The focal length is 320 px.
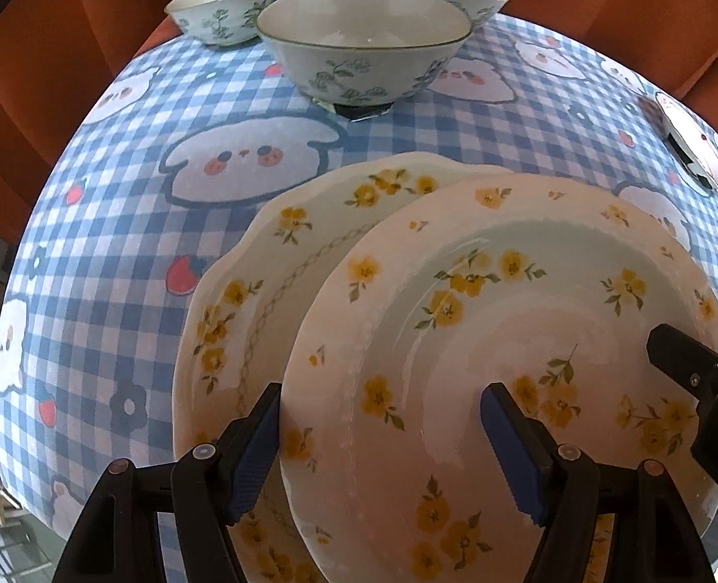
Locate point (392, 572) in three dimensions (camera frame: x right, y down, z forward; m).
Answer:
(0.009, 0.095, 0.077)

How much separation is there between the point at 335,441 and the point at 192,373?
5.7 cm

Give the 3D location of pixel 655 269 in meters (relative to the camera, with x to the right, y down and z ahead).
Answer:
(0.130, -0.011, 0.097)

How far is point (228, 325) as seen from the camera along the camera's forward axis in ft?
0.38

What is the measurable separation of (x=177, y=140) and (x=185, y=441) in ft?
0.65

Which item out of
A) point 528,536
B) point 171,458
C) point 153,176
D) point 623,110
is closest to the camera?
point 528,536

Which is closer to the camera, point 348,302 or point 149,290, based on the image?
point 348,302

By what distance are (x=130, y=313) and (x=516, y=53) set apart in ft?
1.34

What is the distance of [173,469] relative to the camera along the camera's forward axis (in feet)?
0.21

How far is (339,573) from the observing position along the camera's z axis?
76mm

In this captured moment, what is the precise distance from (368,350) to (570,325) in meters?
0.09

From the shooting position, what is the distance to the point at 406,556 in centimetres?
8.4

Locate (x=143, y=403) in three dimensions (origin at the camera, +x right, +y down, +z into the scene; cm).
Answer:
(-11.1, 5.5, 13.1)

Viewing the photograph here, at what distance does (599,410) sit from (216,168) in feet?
0.81

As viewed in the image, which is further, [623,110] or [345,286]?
[623,110]

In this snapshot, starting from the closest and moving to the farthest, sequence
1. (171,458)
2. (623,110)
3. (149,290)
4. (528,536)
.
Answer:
(528,536) < (171,458) < (149,290) < (623,110)

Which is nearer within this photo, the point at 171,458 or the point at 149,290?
the point at 171,458

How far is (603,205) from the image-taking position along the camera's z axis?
0.358 feet

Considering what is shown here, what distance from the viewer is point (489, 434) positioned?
0.10 metres

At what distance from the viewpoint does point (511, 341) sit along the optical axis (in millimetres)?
121

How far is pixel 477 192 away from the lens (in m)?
0.12

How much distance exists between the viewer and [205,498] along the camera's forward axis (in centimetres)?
5.6

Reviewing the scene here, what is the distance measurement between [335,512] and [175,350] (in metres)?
0.11
